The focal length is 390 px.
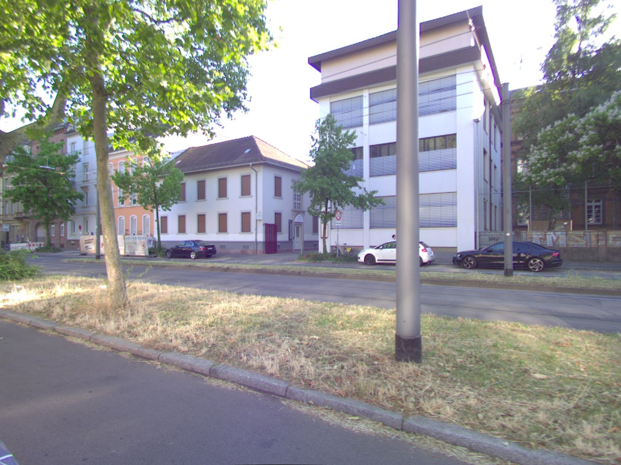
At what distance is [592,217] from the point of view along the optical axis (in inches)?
1717

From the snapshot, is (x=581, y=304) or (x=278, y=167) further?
(x=278, y=167)

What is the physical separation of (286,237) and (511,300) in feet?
91.7

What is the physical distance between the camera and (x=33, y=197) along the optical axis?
4120 centimetres

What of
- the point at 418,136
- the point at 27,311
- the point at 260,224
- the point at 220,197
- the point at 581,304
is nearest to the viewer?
the point at 418,136

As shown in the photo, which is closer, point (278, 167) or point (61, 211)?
point (278, 167)

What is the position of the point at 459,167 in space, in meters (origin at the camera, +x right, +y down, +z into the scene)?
(9.48, -4.07, 25.59)

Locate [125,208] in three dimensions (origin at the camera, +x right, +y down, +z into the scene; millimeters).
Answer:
(-21312, -2705, 43186)

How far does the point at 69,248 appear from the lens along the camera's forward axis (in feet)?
162

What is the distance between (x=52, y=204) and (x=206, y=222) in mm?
22795

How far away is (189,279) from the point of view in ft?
48.3

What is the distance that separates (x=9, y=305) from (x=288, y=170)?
29301mm

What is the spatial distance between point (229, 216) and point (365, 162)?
13664 mm

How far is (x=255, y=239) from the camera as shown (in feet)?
111

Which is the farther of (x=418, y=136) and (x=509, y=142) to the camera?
(x=509, y=142)

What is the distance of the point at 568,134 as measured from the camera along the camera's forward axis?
21376 mm

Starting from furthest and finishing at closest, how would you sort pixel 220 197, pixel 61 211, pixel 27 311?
1. pixel 61 211
2. pixel 220 197
3. pixel 27 311

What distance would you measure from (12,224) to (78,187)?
20.2 meters

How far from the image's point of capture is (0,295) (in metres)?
8.45

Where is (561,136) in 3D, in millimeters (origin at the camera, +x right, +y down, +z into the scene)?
(13172, -4909, 21573)

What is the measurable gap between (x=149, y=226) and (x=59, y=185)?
11.6m

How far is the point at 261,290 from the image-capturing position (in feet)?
38.5

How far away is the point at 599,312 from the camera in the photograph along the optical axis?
27.0ft
